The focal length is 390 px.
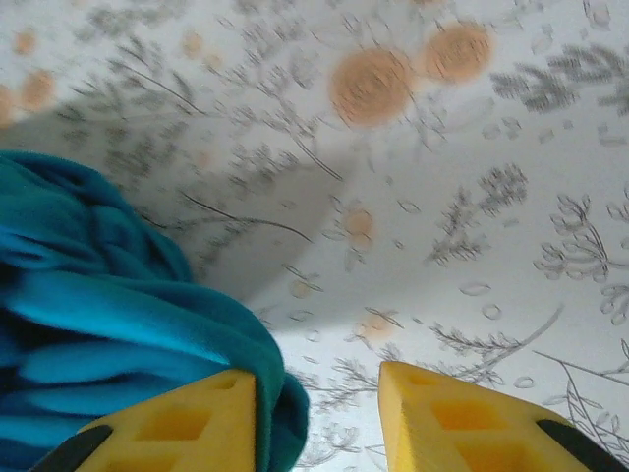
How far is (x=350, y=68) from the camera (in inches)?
7.35

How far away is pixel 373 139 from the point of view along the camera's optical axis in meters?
0.180

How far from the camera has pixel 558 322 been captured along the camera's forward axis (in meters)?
0.152

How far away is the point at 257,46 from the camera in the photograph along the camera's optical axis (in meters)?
0.203

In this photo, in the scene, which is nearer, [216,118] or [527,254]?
[527,254]

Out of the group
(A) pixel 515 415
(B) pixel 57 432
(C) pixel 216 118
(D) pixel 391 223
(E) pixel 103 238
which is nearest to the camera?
(A) pixel 515 415

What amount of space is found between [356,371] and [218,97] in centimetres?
15.7

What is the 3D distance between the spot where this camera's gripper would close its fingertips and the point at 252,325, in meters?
0.027

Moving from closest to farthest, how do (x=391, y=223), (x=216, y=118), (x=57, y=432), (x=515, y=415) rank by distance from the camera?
(x=515, y=415)
(x=57, y=432)
(x=391, y=223)
(x=216, y=118)

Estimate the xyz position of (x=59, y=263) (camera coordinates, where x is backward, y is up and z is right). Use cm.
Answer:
(-11.7, -0.8, -7.9)

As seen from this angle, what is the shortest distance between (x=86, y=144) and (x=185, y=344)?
19.5 centimetres

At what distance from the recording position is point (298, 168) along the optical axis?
0.190 m

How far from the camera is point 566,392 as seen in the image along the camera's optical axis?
149 mm

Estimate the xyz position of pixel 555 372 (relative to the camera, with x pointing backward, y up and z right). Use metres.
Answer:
(-0.151, -0.054, 0.095)

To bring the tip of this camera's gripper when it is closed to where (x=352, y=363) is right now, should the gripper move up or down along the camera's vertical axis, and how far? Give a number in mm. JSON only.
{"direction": "down", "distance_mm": 23}

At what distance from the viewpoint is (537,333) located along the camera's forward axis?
15.4 centimetres

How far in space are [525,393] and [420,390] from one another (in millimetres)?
107

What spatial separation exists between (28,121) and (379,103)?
0.754 feet

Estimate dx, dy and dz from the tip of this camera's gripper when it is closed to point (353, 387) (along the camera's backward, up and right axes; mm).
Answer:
(-81, -33, 15)

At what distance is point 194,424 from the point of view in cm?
7.1

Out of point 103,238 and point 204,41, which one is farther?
point 204,41

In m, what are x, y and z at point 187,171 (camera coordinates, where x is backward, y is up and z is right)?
(-0.209, 0.035, -0.071)

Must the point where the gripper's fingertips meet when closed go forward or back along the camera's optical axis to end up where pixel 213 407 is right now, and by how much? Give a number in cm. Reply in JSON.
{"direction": "back", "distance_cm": 2.3}

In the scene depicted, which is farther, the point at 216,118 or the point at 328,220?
the point at 216,118

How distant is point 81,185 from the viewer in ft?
0.534
